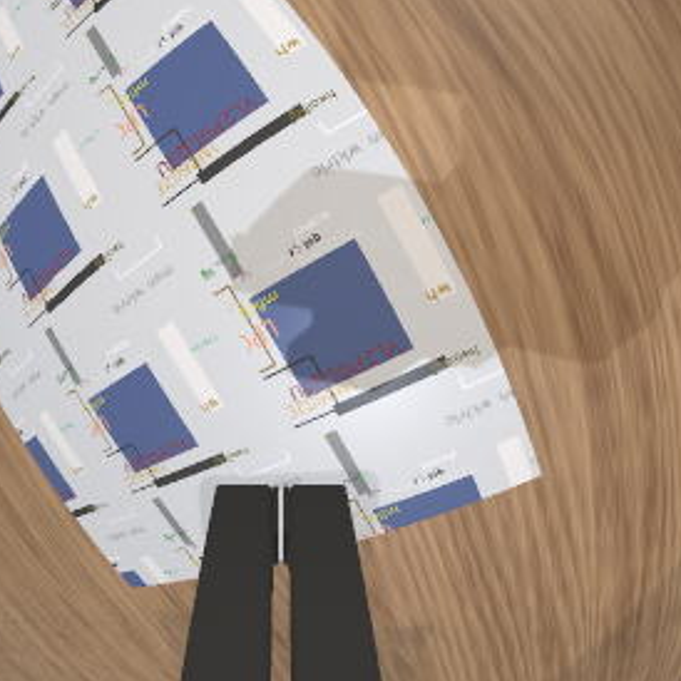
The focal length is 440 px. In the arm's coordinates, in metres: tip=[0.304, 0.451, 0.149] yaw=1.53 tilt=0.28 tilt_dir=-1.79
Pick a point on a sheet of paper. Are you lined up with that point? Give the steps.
Sheet of paper: at (195, 247)
Where the gripper would land: (320, 414)
Error right in the picture ≈ -0.042 m
Error up in the picture ≈ 0.053 m
Picture right, in the arm's axes = (cos(yaw), sin(yaw)) = (cos(1.53), sin(1.53)) = (0.041, 0.999)
Picture up, in the arm's axes = (-sin(yaw), cos(yaw)) = (-0.999, 0.041)
Move = error right × picture right + error up × picture up = -0.042 × (0.041, 0.999) + 0.053 × (-0.999, 0.041) = (-0.055, -0.040) m
New position = tip + move = (0.304, 0.451) + (-0.055, -0.040) = (0.249, 0.411) m
Distance to move = √((-0.055)² + (-0.040)²) = 0.068 m
Lined up (within 0.02 m)? 0.068 ≥ 0.02, so no
